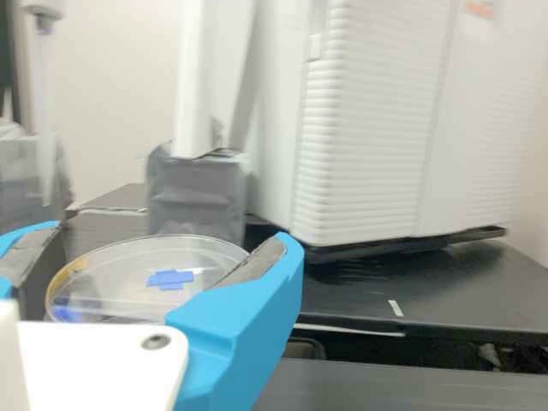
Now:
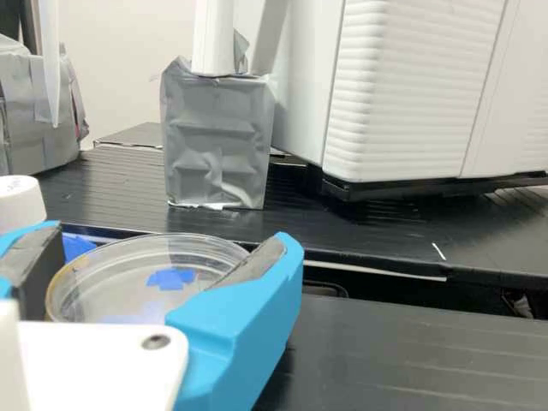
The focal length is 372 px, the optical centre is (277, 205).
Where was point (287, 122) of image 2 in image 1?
[260, 191]
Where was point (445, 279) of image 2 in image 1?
[403, 334]
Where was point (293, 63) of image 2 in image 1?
[263, 141]
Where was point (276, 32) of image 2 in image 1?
[248, 113]
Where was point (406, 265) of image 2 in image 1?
[368, 322]
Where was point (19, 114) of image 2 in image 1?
[11, 192]
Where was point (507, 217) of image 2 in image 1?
[460, 271]
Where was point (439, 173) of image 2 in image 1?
[396, 234]
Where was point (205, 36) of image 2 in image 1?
[184, 126]
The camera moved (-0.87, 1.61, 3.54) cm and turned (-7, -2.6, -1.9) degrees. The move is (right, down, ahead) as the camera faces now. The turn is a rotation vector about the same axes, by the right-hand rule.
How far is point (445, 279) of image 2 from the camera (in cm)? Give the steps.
In image 1: (403, 334)
Lens distortion: small
Corrected for the turn = (403, 334) rotated by (7, 2.6, 1.9) degrees = (414, 291)
Disparity in x = 414 − 445 = -31 px
Pixels from centre = 414 − 277 = 137 px
Depth = (focal length × move right − pixels from centre × move ahead) / disparity = (372 × (-0.87) − 137 × 3.54) / (-31) = (-323.64 − 484.98) / (-31) = -808.62 / (-31) = 26.1 cm
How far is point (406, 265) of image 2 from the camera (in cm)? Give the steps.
In image 1: (368, 322)
Lens distortion: small
Corrected for the turn = (368, 322) rotated by (7, 2.6, 1.9) degrees = (380, 278)
Disparity in x = 380 − 406 = -26 px
Pixels from centre = 380 − 277 = 103 px
Depth = (focal length × move right − pixels from centre × move ahead) / disparity = (372 × (-0.87) − 103 × 3.54) / (-26) = (-323.64 − 364.62) / (-26) = -688.26 / (-26) = 26.5 cm
